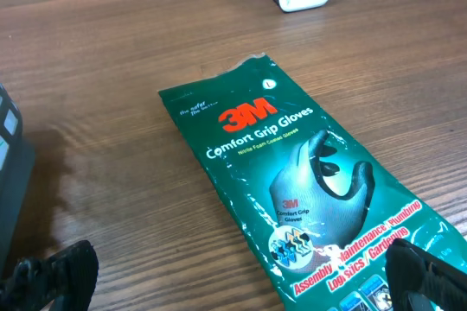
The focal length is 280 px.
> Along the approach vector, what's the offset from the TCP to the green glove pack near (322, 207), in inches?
About 4.2 in
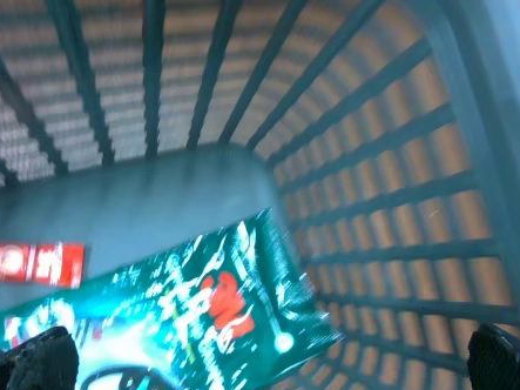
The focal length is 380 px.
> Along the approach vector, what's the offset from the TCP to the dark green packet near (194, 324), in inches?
About 7.0 in
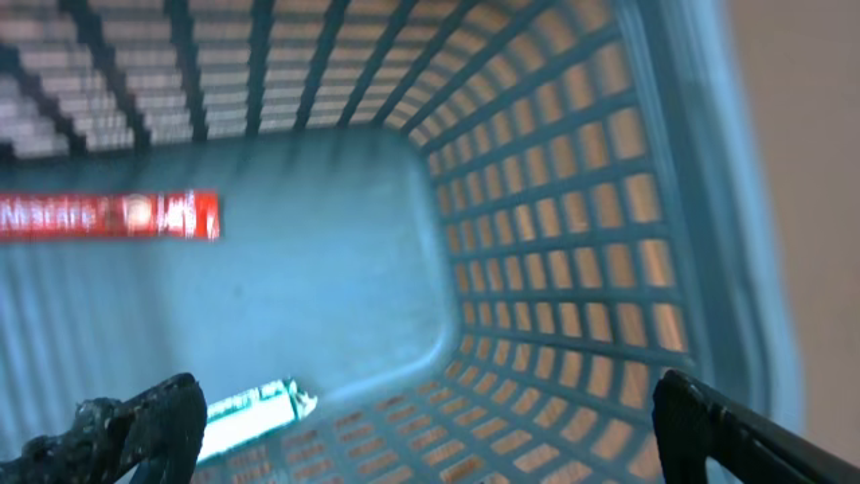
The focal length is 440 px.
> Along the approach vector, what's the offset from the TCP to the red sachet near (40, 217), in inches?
About 7.3 in
